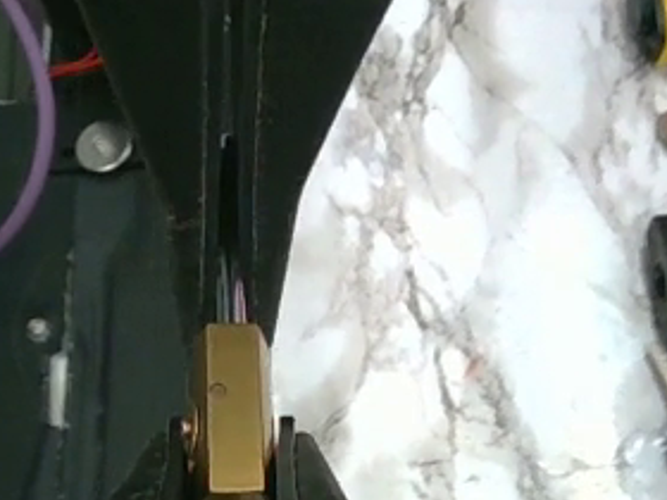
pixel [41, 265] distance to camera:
46.0 centimeters
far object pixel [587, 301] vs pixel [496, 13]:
pixel [496, 13]
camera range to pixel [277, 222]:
13.9 centimeters
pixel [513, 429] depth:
39.6 centimeters
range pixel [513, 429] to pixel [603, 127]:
15.3 centimeters
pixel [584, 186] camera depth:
44.1 centimeters
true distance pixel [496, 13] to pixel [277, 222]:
37.9 centimeters
